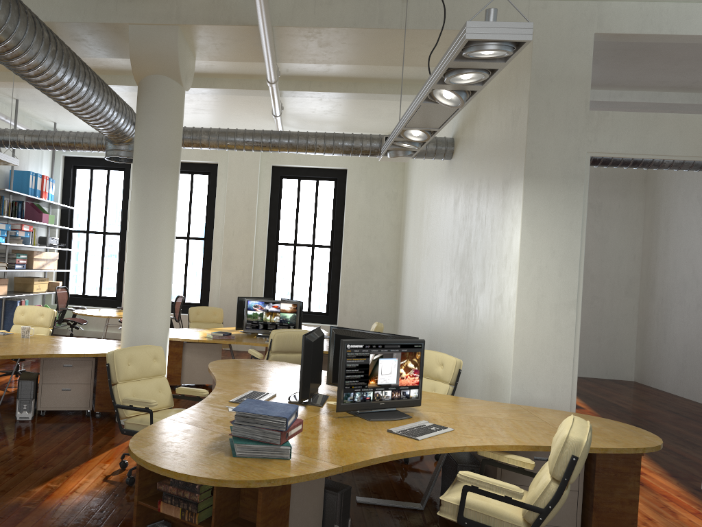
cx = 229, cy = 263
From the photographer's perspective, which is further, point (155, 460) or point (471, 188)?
point (471, 188)

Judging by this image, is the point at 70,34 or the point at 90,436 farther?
the point at 70,34

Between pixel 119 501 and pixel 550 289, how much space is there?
427 centimetres

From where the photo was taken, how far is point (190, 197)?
13.4 metres

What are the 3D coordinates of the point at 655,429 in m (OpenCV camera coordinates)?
(5.53, 2.15, 7.89)

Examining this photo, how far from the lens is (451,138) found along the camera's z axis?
857 cm

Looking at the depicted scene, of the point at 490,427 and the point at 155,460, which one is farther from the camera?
the point at 490,427

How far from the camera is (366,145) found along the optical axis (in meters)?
8.64

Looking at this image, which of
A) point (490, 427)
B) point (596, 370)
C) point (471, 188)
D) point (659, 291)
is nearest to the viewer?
point (490, 427)

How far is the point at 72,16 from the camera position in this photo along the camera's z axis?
6.23 metres

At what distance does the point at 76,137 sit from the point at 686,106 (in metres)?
8.75

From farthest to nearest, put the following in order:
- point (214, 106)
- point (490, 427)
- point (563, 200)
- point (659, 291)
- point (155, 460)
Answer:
point (659, 291) → point (214, 106) → point (563, 200) → point (490, 427) → point (155, 460)

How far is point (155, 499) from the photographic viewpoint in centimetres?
351

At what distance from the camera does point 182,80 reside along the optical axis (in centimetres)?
649

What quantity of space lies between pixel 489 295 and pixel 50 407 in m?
4.87

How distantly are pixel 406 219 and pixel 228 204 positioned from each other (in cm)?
362

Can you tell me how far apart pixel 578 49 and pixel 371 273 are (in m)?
7.32

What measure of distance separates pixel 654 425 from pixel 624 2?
5.56 m

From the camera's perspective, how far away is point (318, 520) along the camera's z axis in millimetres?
3698

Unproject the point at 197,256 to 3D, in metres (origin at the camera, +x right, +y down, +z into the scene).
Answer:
(-1.04, -0.23, 19.85)

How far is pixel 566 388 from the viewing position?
18.5 ft

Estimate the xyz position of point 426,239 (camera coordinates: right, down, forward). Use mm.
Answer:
(3225, -398, 9943)

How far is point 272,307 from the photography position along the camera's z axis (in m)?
8.92
